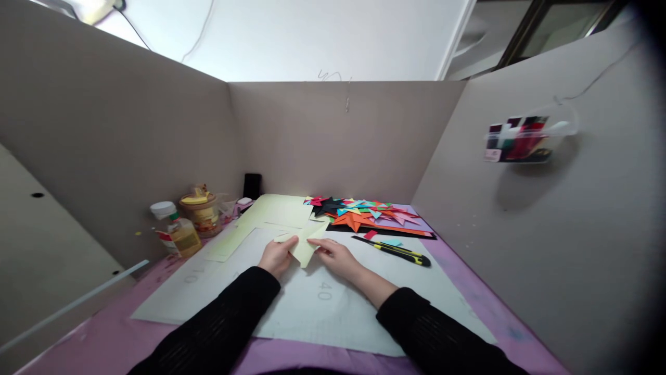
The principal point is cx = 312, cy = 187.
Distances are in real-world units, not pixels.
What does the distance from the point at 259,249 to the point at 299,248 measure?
5.30 inches

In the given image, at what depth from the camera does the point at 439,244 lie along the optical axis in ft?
1.708

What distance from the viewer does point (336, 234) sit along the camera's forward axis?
1.744 feet

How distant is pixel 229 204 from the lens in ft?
2.000

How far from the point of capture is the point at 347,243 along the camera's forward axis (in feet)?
1.623

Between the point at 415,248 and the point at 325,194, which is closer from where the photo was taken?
the point at 415,248

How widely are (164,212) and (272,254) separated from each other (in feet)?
0.889

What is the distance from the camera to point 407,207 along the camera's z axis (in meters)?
0.729

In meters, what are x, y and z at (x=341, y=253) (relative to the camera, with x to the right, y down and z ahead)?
(0.065, 0.194, 0.361)

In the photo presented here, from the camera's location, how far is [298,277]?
0.382 m

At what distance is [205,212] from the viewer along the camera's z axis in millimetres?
458

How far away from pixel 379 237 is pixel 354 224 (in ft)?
0.305

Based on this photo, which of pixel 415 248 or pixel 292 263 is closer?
pixel 292 263

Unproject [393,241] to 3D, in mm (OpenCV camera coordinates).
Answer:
(259, 226, 518)

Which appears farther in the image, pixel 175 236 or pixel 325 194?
pixel 325 194

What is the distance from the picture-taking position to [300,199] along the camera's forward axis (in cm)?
74.9

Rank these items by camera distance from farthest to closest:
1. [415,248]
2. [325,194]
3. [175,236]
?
[325,194] > [415,248] > [175,236]

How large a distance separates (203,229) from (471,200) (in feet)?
2.479

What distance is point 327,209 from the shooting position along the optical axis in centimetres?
65.2

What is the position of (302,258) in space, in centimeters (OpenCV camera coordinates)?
(-2.2, 22.3, 38.9)

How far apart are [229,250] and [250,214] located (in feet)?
0.675

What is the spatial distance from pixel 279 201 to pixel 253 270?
0.416 metres

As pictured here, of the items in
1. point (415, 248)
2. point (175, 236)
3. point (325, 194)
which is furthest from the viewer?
point (325, 194)
